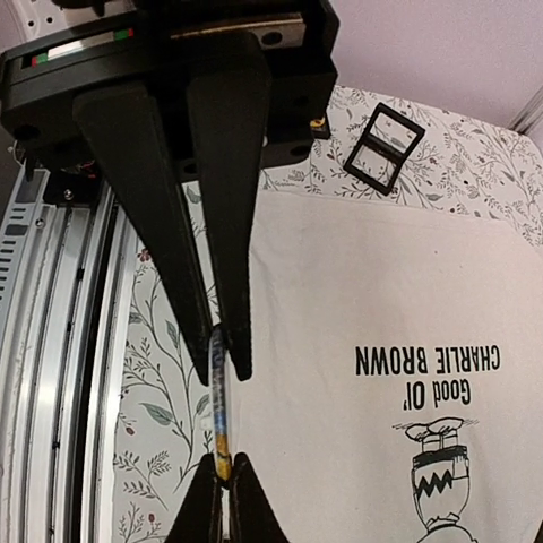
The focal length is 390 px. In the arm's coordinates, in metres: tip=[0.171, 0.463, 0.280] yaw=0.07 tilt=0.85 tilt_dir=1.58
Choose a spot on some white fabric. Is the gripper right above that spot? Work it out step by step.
White fabric: pixel (351, 276)
Spot straight below the gripper: (223, 469)
Gap right in the image ≈ 0.164 m
Gap up in the image ≈ 0.167 m
Image right, in the arm's axes = (cos(yaw), sin(yaw)) = (cos(0.07), sin(0.07)) = (0.998, 0.070)
Image up, in the arm's axes = (-sin(yaw), cos(yaw)) = (-0.070, 0.998)
Move = gap right · image right + gap up · image up = 0.164 · (0.998, 0.070) + 0.167 · (-0.070, 0.998) = (0.152, 0.178) m
Goal = tip + move = (0.171, 0.463) + (0.152, 0.178) = (0.323, 0.641) m
Distance to move = √(0.152² + 0.178²) = 0.234 m
Lined up (within 0.02 m)? 0.234 ≥ 0.02, so no
